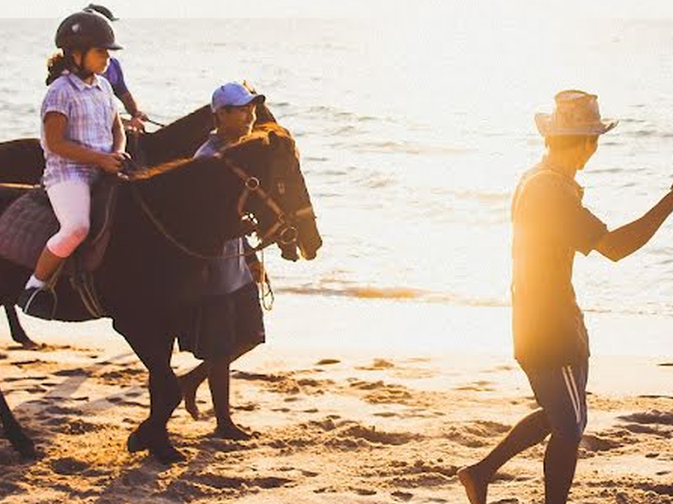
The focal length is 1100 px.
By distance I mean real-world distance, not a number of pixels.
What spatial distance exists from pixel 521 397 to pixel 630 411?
880mm

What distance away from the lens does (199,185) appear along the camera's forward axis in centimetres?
656

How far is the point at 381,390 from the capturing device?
8792 mm

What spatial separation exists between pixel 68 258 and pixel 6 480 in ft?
4.43

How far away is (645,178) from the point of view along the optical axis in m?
26.8

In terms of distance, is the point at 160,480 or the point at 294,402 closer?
the point at 160,480

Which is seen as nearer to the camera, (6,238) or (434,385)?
(6,238)

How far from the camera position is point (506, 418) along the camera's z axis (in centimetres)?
792

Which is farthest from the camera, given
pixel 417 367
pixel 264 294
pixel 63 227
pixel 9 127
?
pixel 9 127

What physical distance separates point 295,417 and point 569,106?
371 centimetres

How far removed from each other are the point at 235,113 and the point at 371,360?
11.9 ft

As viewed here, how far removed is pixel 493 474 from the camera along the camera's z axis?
19.1 feet

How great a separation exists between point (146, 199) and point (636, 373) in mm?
4924

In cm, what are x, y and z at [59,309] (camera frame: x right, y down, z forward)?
(-173, 36, 694)

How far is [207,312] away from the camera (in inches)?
279

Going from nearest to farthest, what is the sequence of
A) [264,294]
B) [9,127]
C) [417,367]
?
[264,294], [417,367], [9,127]

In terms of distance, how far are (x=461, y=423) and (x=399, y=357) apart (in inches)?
98.9

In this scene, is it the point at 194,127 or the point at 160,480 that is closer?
the point at 160,480

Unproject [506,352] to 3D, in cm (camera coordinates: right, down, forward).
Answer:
(165, 98, 1071)

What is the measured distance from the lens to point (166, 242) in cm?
668

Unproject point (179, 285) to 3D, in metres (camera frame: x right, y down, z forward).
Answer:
(-0.95, 0.20, 6.75)

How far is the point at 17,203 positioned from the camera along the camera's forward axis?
695 centimetres

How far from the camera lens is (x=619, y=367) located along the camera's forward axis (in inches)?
387
